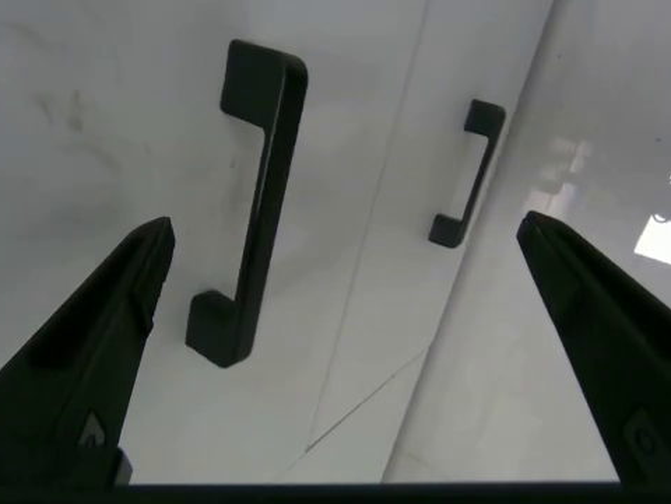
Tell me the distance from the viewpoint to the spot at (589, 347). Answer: 10.1 centimeters
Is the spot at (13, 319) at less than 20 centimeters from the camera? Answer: yes
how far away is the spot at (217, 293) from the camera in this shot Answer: 16.0 centimeters
